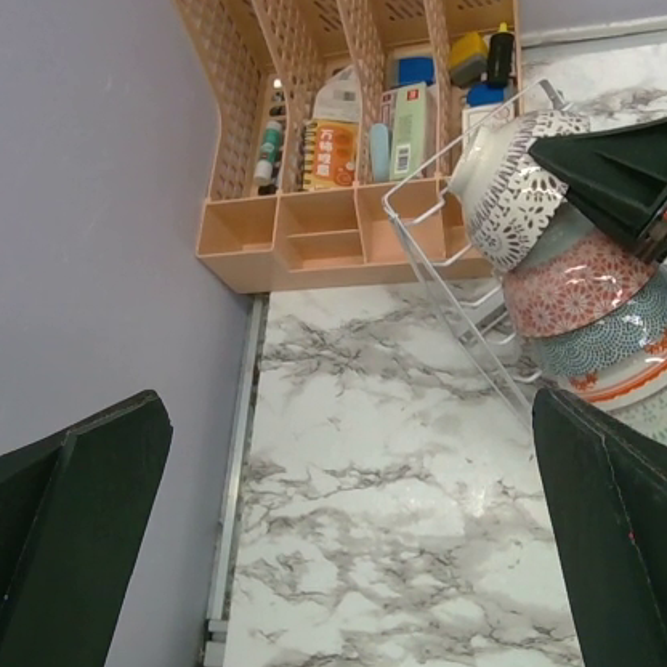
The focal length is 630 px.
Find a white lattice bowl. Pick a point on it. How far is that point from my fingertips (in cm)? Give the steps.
Where the fingertips would meet: at (350, 402), depth: about 14.9 cm
White lattice bowl: at (509, 196), depth: about 38.0 cm
Ahead = object depth - fingertip depth = 38.0 - 14.9 = 23.1 cm
Right of the fingertips: about 8.5 cm
Down from the fingertips: about -9.6 cm
Distance = sqrt(ahead^2 + right^2 + down^2) = sqrt(23.1^2 + 8.5^2 + (-9.6)^2) = 26.4 cm
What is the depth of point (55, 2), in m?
0.455
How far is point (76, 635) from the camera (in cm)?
10.5
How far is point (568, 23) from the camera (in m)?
0.723
